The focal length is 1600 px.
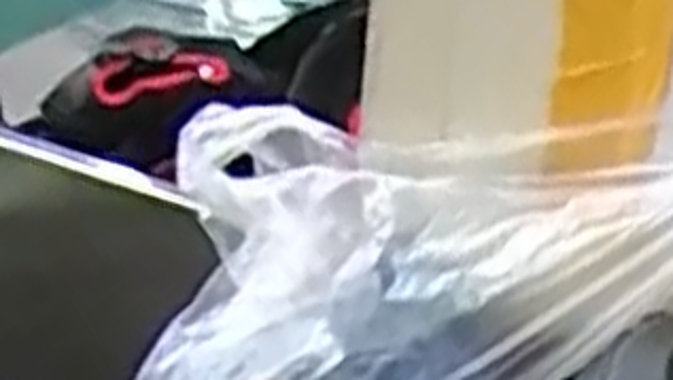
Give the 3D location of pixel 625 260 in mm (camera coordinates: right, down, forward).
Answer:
(133, 32, 733)

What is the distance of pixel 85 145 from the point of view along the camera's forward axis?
1.25 metres

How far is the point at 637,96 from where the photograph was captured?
77.5 cm

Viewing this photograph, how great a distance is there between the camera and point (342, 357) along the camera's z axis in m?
0.81

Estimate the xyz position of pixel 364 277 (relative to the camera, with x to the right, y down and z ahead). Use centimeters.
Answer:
(1.4, 4.3, 79.8)

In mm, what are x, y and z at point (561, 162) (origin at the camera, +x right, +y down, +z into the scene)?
(113, -14, 798)

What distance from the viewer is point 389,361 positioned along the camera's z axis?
794 millimetres

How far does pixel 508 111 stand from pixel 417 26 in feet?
0.21

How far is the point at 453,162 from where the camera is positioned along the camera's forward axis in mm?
812

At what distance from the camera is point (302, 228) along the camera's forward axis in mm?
894

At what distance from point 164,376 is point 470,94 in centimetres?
25.8

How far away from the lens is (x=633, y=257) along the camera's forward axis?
731 mm

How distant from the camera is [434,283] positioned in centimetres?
77.4

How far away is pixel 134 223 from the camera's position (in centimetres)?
139.9
